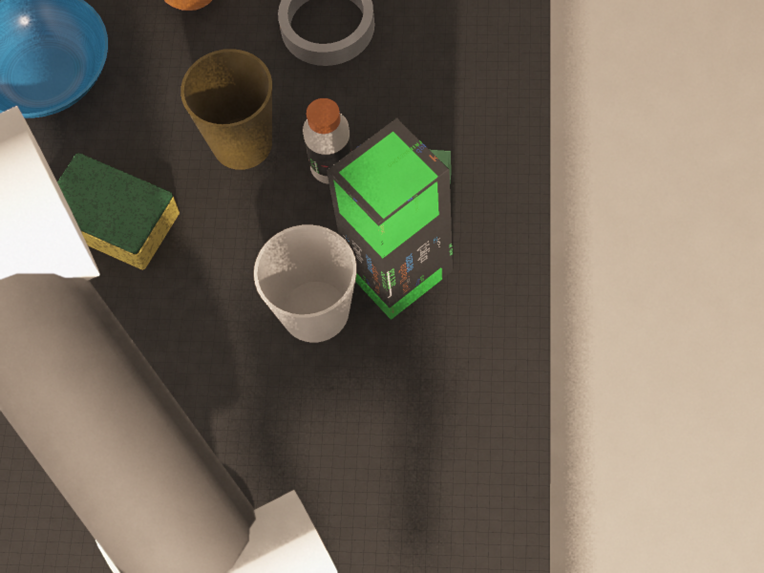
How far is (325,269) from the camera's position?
1314 millimetres

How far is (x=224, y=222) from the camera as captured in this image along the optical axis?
137.0cm

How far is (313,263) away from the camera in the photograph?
130.9cm

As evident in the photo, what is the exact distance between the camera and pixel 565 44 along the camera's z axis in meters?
2.363

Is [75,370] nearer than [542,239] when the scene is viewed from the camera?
Yes

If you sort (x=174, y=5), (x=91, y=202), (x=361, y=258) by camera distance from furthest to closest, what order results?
(x=174, y=5) → (x=91, y=202) → (x=361, y=258)

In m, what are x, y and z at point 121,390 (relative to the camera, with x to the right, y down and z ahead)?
(-0.118, 0.047, 0.655)

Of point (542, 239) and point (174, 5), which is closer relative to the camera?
point (542, 239)

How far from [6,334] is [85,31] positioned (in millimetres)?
861

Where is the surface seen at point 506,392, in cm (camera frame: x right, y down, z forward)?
(11.1, 9.5, 128.1)

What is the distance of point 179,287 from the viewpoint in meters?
1.344

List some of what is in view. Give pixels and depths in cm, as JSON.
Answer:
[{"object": "bottle", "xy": [326, 137], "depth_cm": 131.2}, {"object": "box", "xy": [394, 216], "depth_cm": 115.5}]

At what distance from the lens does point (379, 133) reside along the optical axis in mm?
1179

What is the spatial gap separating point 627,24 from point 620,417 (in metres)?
0.686

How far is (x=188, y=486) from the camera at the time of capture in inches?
25.87

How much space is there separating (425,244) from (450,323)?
10.3 centimetres

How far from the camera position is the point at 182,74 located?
1443 mm

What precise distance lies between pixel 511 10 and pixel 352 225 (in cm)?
36.4
